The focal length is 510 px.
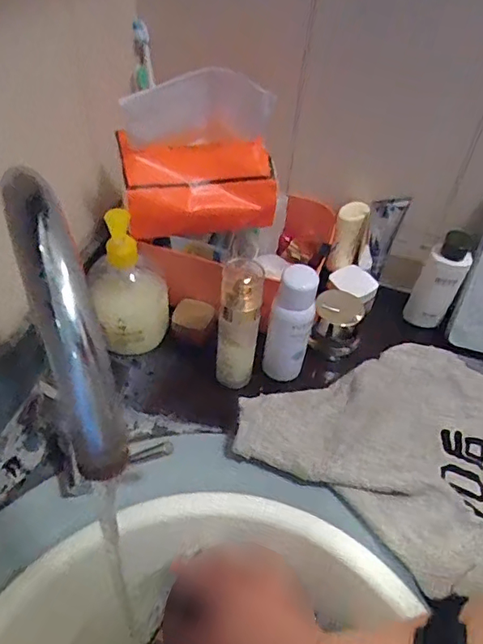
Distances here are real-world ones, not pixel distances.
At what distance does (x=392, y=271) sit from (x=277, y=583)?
43.2 centimetres

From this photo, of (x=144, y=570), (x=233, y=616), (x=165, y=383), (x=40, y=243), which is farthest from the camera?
(x=165, y=383)

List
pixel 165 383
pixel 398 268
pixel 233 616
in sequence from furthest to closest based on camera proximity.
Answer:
pixel 398 268 → pixel 165 383 → pixel 233 616

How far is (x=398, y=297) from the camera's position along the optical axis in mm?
702

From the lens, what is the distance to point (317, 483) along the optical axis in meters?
0.48

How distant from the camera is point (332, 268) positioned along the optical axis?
0.67 m

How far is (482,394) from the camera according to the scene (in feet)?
1.87

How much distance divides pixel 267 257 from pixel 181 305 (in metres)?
0.12

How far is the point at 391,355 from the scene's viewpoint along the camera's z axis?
0.58 metres

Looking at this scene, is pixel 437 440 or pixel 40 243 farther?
pixel 437 440

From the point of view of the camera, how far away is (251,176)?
52.3cm

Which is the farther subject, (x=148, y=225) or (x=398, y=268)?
(x=398, y=268)

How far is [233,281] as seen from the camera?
0.47 meters

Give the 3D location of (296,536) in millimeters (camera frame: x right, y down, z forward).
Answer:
(47, 185, 443)

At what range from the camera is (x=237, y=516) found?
45.3cm

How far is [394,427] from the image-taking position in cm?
52.7

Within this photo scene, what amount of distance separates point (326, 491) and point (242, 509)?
3.19 inches

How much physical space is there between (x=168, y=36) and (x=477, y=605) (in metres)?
0.66

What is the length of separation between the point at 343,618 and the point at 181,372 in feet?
0.95

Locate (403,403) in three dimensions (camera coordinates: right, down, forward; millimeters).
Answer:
(173, 87, 548)

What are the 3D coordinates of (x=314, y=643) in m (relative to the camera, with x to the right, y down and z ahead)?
(0.056, 0.246, 0.393)

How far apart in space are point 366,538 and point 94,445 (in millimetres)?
314

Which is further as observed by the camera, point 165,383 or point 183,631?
point 165,383
